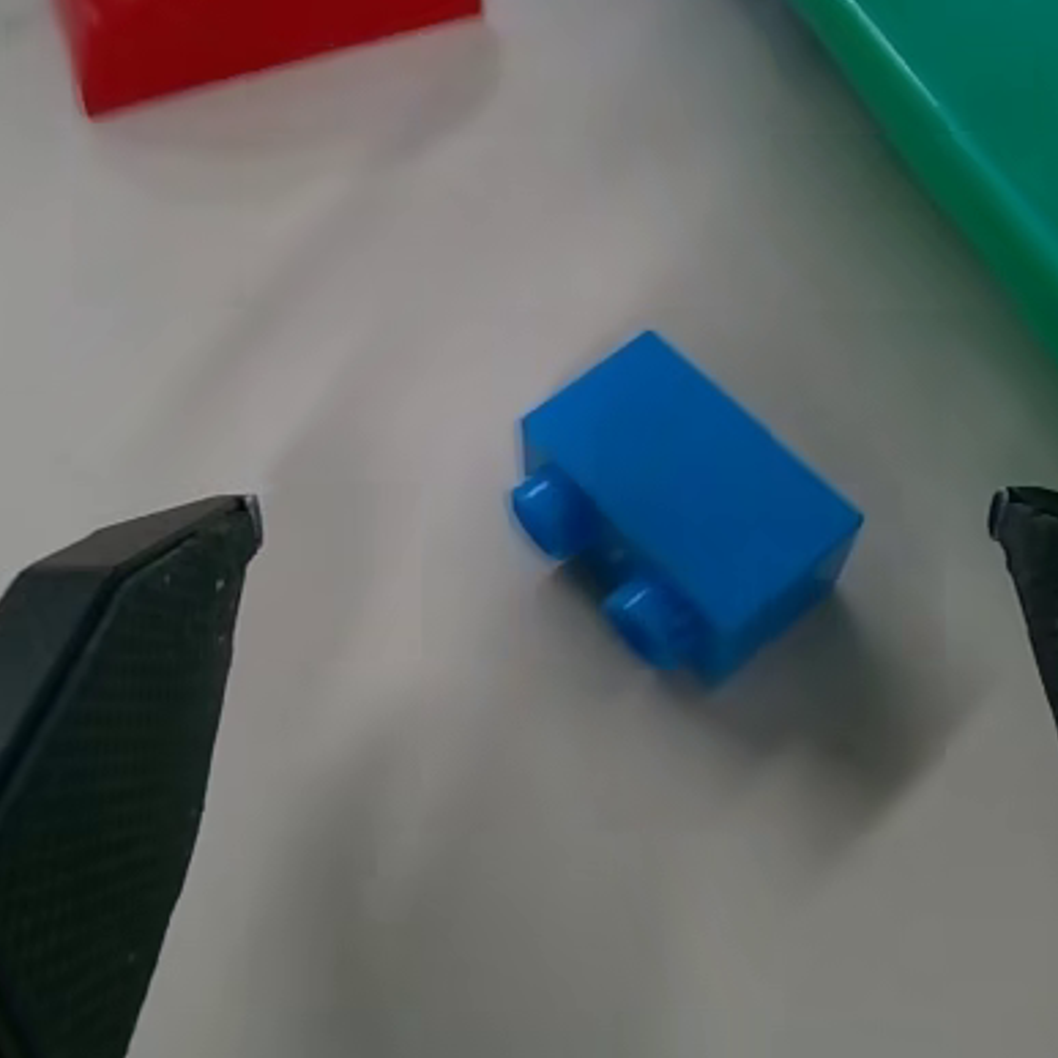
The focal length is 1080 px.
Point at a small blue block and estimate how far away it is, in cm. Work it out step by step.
Position in the image: (684, 501)
Edge pixels: (597, 583), (758, 422)
Apparent size = sqrt((758 - 597)^2 + (583 - 422)^2) = 228 px
Actual size: about 2.5 cm
Distance from the camera = focal length * actual size / apparent size = 1080 * 2.5 / 228 = 11.8 cm
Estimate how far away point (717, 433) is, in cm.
11.4
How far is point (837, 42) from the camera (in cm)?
13.0
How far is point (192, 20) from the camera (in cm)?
15.7
